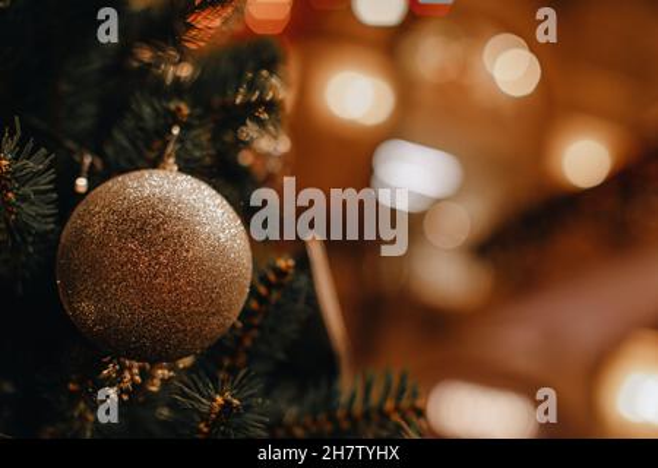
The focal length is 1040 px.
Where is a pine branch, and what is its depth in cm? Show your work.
Location: (357, 411)
Opposite edges: (272, 430), (420, 401)
Apparent size = √((420 − 272)² + (430 − 401)²) = 151 px
Real size ≈ 7.1 cm
Depth = focal length × real size / apparent size = 1040 × 7.1 / 151 = 48.9 cm
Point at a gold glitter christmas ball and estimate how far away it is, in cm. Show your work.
Location: (154, 265)
Opposite edges: (57, 284), (249, 246)
Apparent size = √((249 − 57)² + (284 − 246)²) = 196 px
Real size ≈ 7.7 cm
Depth = focal length × real size / apparent size = 1040 × 7.7 / 196 = 40.9 cm
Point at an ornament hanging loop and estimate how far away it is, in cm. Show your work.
Location: (170, 151)
Opposite edges: (167, 170), (174, 125)
Apparent size = √((174 − 167)² + (170 − 125)²) = 46 px
Real size ≈ 2.0 cm
Depth = focal length × real size / apparent size = 1040 × 2.0 / 46 = 45.2 cm
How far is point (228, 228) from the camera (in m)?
0.420
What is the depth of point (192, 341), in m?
0.415
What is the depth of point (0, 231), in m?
0.428
